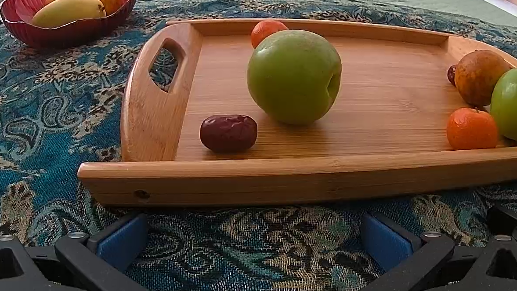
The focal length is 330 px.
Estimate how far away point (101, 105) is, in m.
0.234
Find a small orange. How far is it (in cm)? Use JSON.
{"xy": [469, 128], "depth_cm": 17.0}
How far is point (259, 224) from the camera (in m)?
0.147
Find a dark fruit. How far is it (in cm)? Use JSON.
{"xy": [222, 134], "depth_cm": 17.3}
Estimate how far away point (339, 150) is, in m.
0.189
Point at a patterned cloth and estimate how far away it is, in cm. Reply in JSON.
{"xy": [3, 120], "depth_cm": 22.8}
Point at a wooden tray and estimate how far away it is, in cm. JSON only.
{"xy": [381, 142], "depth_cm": 19.7}
